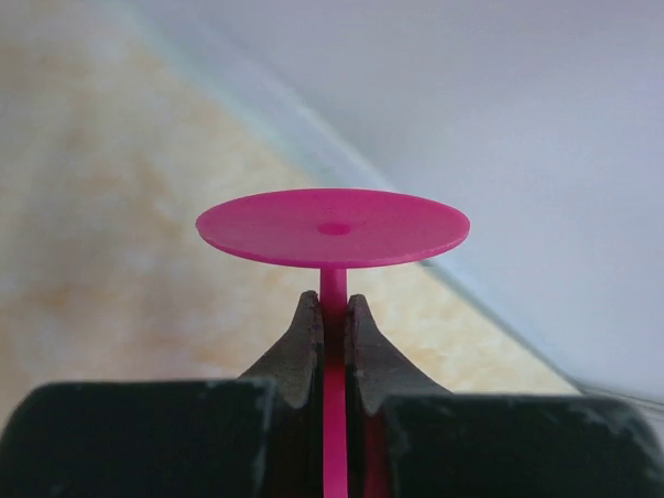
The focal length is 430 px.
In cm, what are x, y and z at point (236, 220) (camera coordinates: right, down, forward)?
(-2.6, -0.8, 11.7)

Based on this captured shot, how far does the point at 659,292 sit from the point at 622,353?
0.854ft

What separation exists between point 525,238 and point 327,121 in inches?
7.91

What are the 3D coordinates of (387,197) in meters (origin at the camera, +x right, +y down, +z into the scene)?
(0.018, -0.016, 0.138)

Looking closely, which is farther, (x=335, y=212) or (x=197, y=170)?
(x=197, y=170)

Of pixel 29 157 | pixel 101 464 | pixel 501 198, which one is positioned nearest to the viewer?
pixel 101 464

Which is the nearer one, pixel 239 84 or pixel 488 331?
pixel 239 84

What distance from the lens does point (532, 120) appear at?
23.3cm

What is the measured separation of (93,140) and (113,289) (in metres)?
0.071

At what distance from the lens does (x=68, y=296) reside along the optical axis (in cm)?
19.4

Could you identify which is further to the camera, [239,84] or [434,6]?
[239,84]

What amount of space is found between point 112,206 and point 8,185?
4.1 centimetres

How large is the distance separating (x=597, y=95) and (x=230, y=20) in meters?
0.192

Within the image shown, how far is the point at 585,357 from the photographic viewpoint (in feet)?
2.255

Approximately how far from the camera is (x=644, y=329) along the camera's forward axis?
0.476m

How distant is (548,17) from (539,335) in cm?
54.6

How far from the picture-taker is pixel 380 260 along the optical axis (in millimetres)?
94

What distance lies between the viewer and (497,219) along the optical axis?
1.159 ft

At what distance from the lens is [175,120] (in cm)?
22.6

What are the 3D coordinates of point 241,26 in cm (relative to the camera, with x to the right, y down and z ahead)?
(-5.0, -12.3, 23.7)

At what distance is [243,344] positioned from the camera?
10.37 inches

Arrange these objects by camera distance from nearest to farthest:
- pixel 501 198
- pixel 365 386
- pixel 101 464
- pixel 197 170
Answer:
pixel 101 464 → pixel 365 386 → pixel 197 170 → pixel 501 198

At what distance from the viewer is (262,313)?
273 mm
